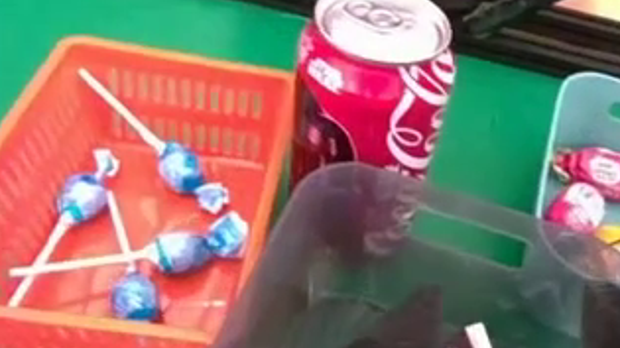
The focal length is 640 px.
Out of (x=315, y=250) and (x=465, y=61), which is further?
(x=465, y=61)

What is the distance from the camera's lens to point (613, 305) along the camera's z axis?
0.084 m

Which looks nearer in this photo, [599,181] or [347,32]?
[347,32]

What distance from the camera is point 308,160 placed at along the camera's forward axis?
27.7 centimetres

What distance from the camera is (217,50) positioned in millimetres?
428

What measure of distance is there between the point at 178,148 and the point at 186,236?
56 millimetres

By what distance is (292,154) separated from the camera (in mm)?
295

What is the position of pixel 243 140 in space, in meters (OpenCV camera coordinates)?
(-0.033, -0.017, 0.352)

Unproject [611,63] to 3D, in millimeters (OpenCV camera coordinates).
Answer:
(223, -83, 446)

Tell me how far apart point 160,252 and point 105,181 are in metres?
0.058

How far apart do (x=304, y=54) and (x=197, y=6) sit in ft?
0.738

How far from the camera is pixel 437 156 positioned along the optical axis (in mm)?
379

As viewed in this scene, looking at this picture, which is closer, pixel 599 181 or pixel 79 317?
pixel 79 317

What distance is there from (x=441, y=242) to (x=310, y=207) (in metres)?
0.076

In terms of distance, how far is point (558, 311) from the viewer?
0.889 feet

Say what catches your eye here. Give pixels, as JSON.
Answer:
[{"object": "clear tray", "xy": [386, 266]}]

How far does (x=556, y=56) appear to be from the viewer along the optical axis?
0.442 meters

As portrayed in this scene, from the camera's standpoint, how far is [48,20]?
433mm
